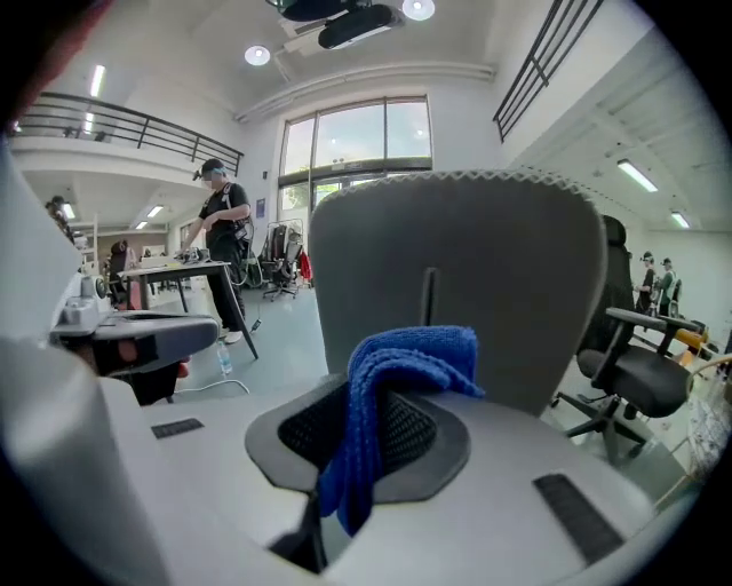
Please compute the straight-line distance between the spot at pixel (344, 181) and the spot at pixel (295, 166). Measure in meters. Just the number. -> 1.43
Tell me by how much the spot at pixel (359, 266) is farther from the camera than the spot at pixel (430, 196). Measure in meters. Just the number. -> 0.06
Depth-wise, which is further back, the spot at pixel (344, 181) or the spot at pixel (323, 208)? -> spot at pixel (344, 181)
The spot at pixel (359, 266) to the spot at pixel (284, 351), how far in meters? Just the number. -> 1.42
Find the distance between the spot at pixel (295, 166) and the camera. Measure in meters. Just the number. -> 3.50
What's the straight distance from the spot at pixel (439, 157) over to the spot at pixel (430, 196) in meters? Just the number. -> 3.62
